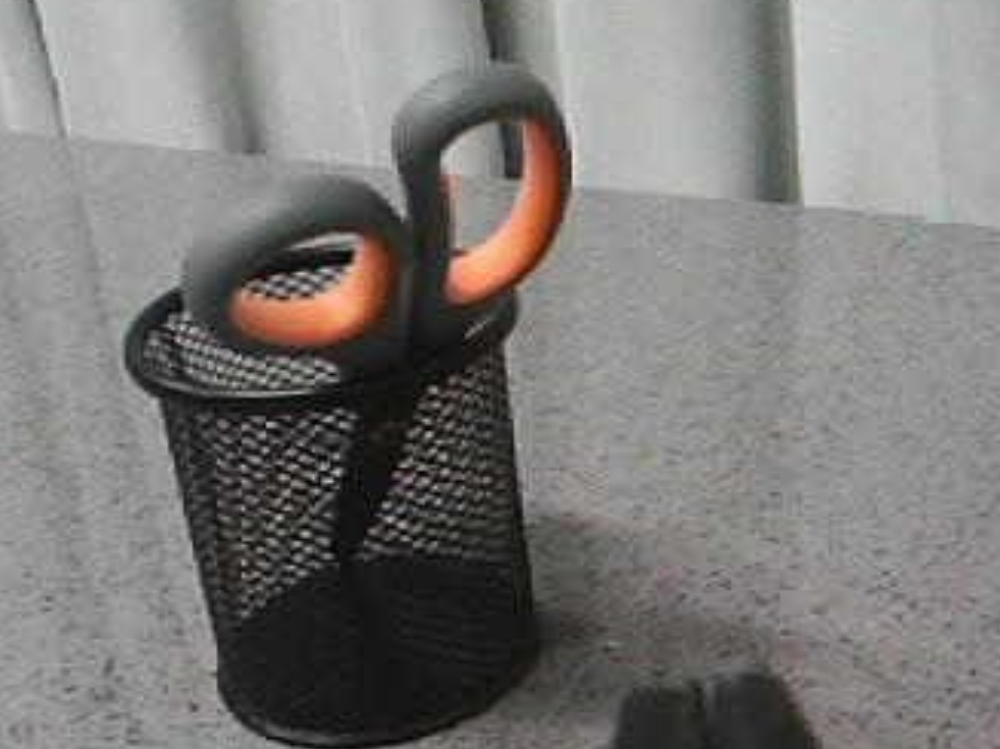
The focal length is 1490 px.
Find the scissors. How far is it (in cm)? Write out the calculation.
Pixel: (411, 295)
Endpoints: (234, 348), (563, 137)
Span in pixels = √((563 − 234)² + (348 − 137)²) = 391 px
Real span ≈ 7.6 cm
Depth = focal length × real span ÷ span in pixels = 1490 × 7.6 ÷ 391 = 29.0 cm
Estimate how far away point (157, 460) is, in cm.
49.2
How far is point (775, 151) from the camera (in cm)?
72.7
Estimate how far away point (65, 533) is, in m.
0.452
